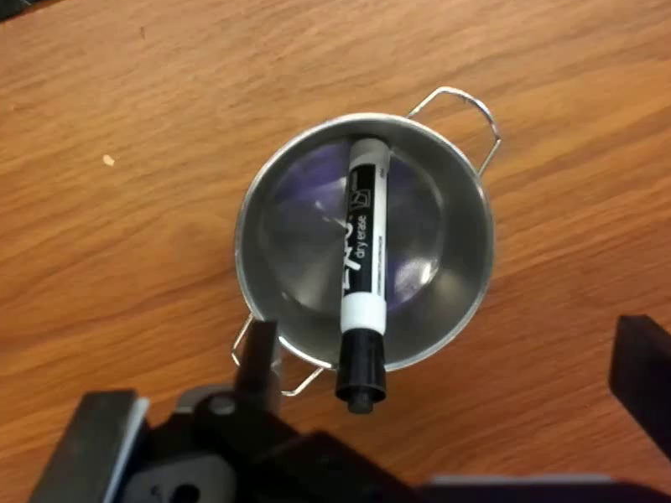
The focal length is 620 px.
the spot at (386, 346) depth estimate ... 10.1 inches
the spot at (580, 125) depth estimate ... 11.5 inches
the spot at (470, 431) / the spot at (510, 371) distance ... 1.4 inches
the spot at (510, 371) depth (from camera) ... 12.0 inches
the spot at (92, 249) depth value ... 11.6 inches
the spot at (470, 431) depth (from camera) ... 12.1 inches
